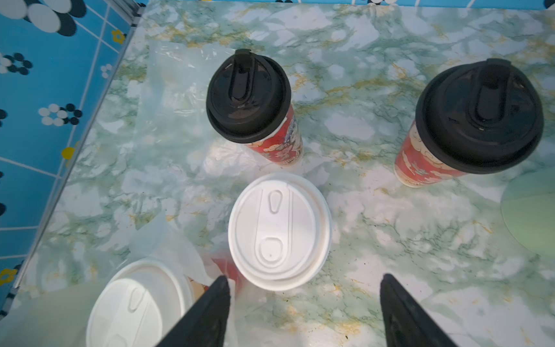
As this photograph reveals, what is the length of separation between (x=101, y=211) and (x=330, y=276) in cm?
42.8

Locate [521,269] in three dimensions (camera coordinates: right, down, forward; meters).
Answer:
(0.320, 0.118, 0.258)

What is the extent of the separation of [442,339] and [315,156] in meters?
0.31

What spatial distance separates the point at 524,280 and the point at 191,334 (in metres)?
0.40

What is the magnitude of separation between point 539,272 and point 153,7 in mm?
864

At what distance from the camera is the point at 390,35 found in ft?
1.23

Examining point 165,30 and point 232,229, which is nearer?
point 232,229

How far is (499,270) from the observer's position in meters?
0.26

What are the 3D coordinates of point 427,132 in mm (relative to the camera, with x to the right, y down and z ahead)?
(128, -32, 171)

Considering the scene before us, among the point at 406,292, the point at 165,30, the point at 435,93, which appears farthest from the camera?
the point at 165,30

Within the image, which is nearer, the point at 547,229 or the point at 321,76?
the point at 547,229

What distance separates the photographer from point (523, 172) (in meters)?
0.28

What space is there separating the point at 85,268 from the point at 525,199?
0.67m

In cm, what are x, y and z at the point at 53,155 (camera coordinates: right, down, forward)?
(-46.5, -3.8, 50.2)

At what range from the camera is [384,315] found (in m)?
0.09

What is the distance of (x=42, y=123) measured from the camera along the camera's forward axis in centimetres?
48.7

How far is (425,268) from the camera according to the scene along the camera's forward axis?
0.29 m

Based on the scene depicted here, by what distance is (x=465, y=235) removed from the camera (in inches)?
11.07

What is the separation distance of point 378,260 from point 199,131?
37.1cm

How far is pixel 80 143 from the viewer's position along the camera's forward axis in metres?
0.52

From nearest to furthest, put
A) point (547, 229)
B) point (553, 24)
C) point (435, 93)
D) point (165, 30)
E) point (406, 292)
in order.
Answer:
point (406, 292) < point (435, 93) < point (547, 229) < point (553, 24) < point (165, 30)

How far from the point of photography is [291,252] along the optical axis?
0.17m

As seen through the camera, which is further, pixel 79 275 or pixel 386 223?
pixel 79 275
